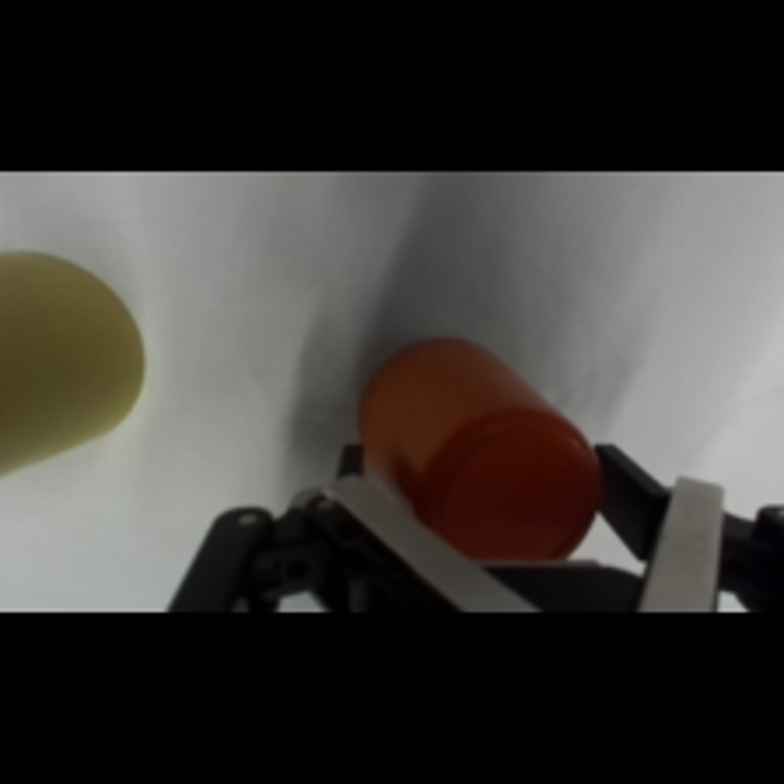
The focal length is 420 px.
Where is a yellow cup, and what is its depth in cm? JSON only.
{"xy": [71, 355], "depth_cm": 13.3}
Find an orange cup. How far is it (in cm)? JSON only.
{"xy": [481, 460], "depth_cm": 11.5}
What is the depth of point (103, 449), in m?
0.18
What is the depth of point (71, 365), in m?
0.13
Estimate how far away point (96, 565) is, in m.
0.19
